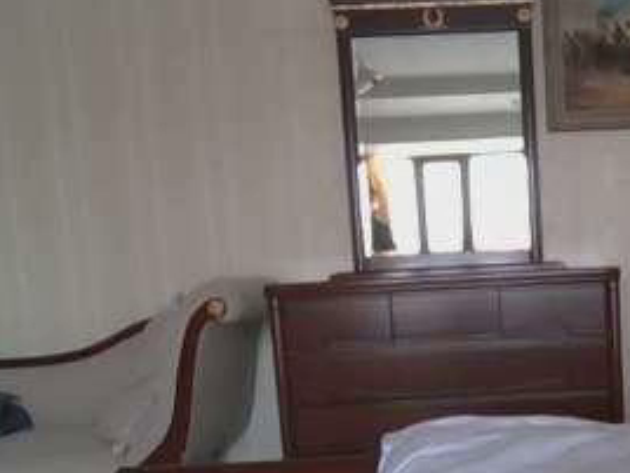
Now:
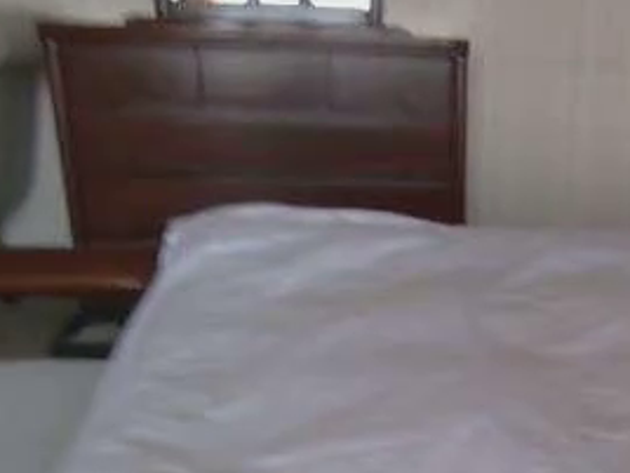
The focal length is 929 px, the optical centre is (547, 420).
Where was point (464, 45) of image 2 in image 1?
[615, 272]
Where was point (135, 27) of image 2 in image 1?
[336, 281]
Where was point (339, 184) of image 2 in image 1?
[510, 399]
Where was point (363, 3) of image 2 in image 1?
[524, 244]
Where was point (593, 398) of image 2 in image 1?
out of view
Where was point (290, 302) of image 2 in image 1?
out of view
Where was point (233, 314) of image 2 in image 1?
out of view
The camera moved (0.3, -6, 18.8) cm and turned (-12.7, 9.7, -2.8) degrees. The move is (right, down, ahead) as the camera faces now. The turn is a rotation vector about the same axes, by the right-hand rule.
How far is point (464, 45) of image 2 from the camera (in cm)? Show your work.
Same point in image 1: (615, 272)
Lens distortion: small
Corrected for the turn = (615, 272) rotated by (12.7, -9.7, 2.8) degrees = (469, 48)
Shift in x = 469 - 464 = 5 px, too small to triangulate
Estimated depth ≈ 265.1 cm
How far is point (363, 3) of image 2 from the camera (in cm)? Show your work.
Same point in image 1: (524, 244)
Lens distortion: small
Corrected for the turn = (524, 244) rotated by (12.7, -9.7, 2.8) degrees = (371, 6)
Shift in x = 371 - 363 = 8 px, too small to triangulate
Estimated depth ≈ 292.4 cm
